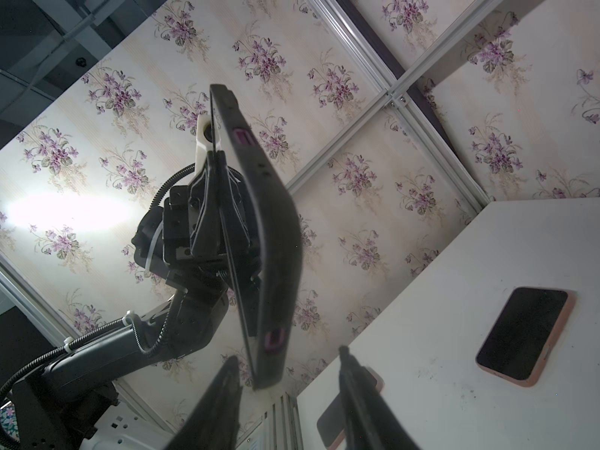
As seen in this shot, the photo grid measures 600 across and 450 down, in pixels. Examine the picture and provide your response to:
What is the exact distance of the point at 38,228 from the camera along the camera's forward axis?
607 mm

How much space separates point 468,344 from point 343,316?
0.33 metres

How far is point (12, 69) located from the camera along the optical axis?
1766 mm

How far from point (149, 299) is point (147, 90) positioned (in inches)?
20.20

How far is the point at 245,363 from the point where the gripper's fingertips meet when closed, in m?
0.69

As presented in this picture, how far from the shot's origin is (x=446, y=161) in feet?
2.35

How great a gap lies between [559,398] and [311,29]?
0.82 m

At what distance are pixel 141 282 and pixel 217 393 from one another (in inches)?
27.86

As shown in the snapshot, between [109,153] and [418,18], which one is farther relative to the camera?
[109,153]

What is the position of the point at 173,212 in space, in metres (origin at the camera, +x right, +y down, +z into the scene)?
(-0.116, -0.011, 0.225)

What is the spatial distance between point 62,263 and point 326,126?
0.77 m

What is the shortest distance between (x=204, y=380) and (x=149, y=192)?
496mm

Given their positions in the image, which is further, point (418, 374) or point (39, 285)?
point (39, 285)

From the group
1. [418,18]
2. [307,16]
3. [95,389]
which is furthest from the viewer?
[307,16]

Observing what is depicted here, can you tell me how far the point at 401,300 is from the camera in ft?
2.13

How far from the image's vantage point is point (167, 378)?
66.4 cm

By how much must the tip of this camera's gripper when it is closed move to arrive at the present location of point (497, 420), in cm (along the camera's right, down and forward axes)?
(25.3, 18.1, 23.8)

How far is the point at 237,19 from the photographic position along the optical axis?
65.7 centimetres

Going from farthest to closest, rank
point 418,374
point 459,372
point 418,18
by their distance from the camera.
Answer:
point 418,18, point 418,374, point 459,372

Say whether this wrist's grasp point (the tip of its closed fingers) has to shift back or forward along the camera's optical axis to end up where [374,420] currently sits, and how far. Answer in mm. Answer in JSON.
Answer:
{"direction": "back", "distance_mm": 30}

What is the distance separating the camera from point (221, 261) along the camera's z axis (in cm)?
23.0

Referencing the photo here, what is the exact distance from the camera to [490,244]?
22.78 inches

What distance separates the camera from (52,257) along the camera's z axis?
2.014 ft

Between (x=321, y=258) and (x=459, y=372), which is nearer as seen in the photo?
(x=459, y=372)

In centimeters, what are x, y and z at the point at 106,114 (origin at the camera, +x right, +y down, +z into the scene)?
(-49.7, -26.6, 61.9)

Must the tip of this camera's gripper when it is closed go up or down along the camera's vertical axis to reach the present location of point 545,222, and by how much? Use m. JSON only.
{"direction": "up", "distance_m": 0.054}

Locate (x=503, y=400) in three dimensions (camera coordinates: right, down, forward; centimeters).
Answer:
(26.4, 21.4, 34.6)
